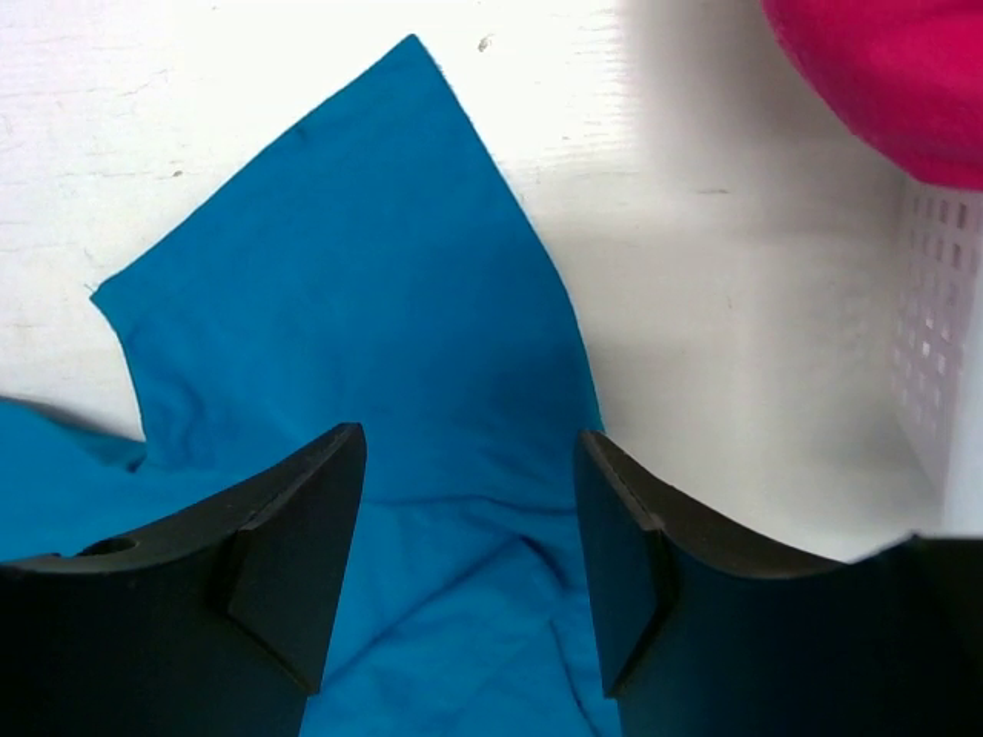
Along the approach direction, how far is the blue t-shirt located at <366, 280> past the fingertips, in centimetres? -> 9.6 centimetres.
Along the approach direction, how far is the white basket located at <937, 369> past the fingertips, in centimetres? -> 3.1 centimetres.
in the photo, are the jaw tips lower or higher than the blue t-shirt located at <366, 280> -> Lower.
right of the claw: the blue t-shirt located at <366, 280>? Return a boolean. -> False
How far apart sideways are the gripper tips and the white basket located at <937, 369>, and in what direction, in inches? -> 5.4 inches right.
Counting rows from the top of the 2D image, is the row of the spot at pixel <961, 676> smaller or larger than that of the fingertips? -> Larger.
